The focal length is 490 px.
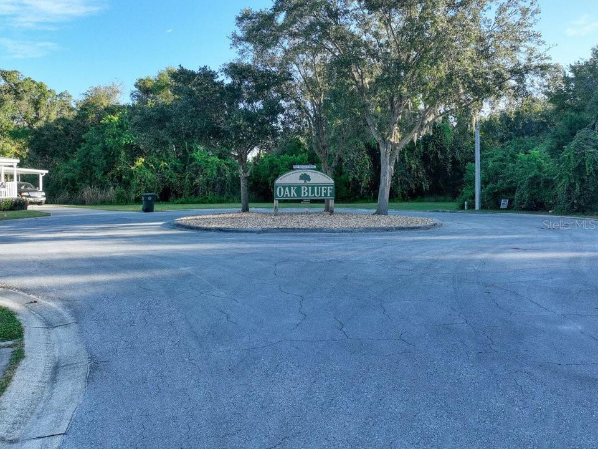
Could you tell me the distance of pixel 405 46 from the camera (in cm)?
1899

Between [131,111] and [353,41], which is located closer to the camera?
[353,41]

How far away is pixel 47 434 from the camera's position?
3.45m

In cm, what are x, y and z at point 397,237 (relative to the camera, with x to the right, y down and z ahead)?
(311, 40, 1538)

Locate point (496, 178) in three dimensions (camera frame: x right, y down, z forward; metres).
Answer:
(13.43, -3.16, 33.07)

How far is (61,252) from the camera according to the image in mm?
12043

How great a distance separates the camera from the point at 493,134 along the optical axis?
117ft

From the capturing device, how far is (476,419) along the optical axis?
3.56 metres

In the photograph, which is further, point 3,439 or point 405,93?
point 405,93

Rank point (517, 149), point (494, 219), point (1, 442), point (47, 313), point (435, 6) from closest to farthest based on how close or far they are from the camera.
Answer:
point (1, 442) < point (47, 313) < point (435, 6) < point (494, 219) < point (517, 149)

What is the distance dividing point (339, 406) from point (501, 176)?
106ft

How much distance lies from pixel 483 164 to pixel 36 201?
35001mm

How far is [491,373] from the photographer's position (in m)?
4.40

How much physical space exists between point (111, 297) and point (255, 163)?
3147cm

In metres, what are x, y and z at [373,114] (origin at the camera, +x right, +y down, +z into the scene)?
(3.53, -5.22, 23.03)

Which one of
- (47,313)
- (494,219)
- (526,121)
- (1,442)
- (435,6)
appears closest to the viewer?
(1,442)

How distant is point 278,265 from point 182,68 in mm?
16471

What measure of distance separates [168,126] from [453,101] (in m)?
13.0

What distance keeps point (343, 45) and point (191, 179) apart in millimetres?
30428

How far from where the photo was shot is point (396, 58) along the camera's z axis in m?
19.3

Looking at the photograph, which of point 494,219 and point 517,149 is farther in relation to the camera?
point 517,149

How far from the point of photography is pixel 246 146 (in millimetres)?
24685

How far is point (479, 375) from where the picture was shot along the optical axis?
14.3ft
